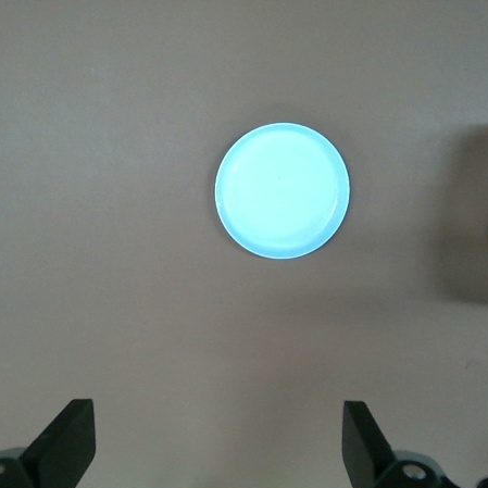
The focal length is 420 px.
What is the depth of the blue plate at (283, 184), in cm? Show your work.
Real size ≈ 18.6 cm
Edge pixels: (282, 123), (282, 258)
Size in the image = 258 - 123 = 135 px
Depth = focal length · real size / size in the image = 420 · 18.6 / 135 = 57.9 cm
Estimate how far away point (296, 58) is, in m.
0.566
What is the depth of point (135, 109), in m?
0.580
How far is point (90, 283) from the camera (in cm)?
62.7
